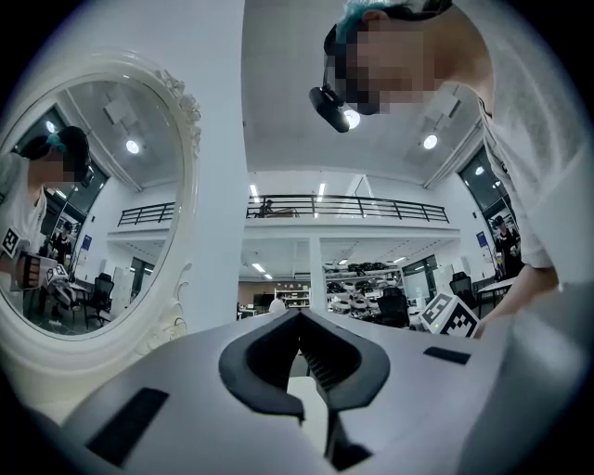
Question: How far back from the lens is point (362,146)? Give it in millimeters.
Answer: 3689 millimeters

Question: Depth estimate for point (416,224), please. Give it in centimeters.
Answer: 337.3 centimeters

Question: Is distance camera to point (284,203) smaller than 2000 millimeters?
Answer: no

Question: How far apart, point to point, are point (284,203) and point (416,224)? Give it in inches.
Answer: 151.5 inches

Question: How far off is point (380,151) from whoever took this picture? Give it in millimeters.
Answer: 3776 millimeters

